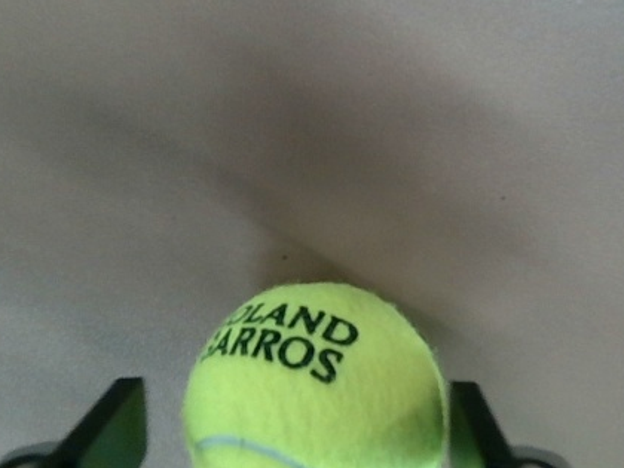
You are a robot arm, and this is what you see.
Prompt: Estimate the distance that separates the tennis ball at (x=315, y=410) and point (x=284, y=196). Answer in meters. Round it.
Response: 0.06

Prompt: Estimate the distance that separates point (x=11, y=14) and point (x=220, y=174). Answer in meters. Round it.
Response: 0.07

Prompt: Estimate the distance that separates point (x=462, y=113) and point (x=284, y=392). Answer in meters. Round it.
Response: 0.08

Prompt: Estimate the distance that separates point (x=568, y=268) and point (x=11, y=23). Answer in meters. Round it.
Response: 0.17

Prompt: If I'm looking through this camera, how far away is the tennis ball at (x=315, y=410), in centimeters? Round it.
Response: 12

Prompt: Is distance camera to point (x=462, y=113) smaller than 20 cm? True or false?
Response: true

